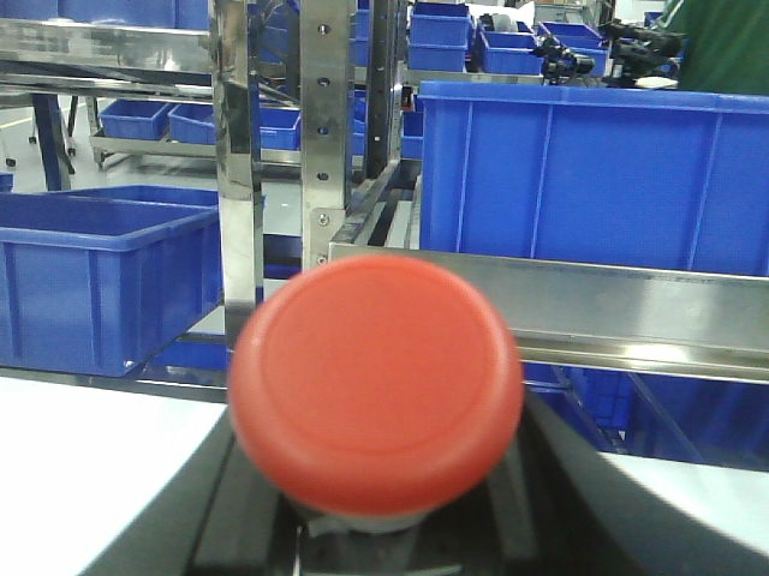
<question>Could a parallel gripper set to 0.02 meters close around the red button?</question>
<answer>no</answer>
